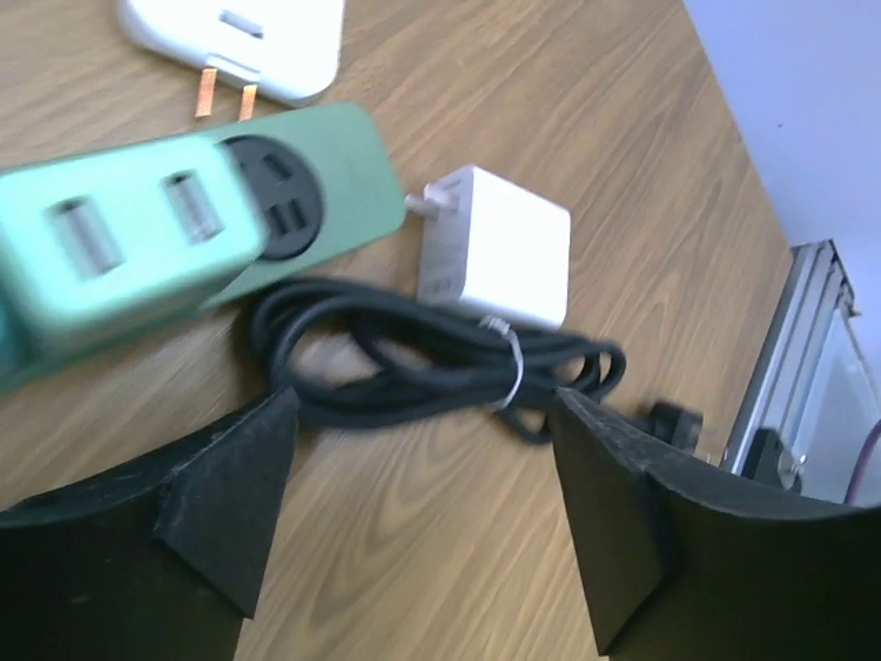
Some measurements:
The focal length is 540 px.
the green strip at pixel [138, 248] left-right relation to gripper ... left
